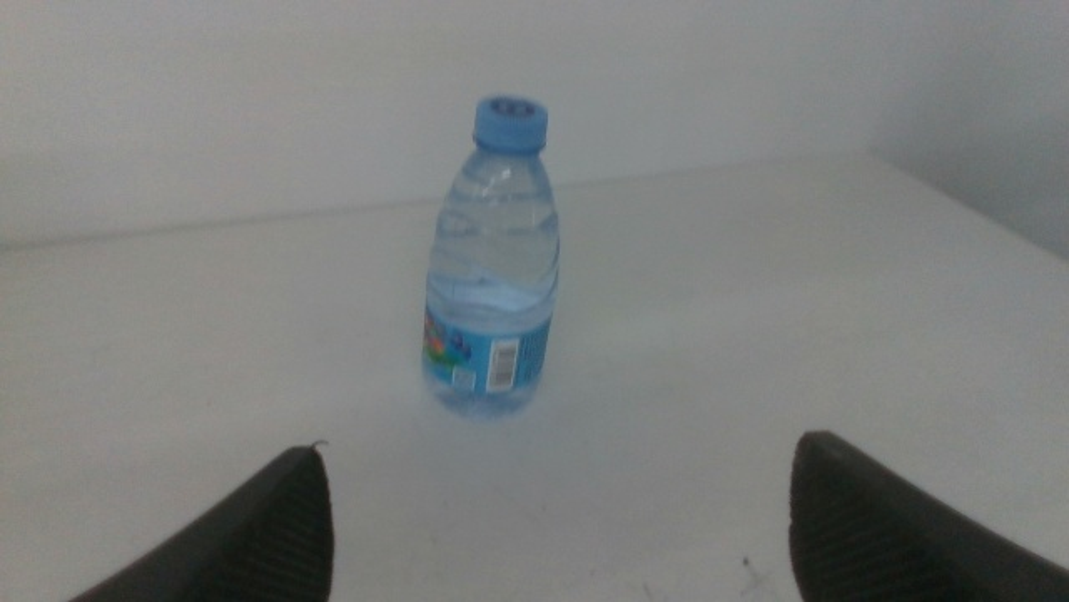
I'm about to grab the bottle. How wide is it?
2.4 inches

Give me a length estimate for the bottle.
6.1 inches

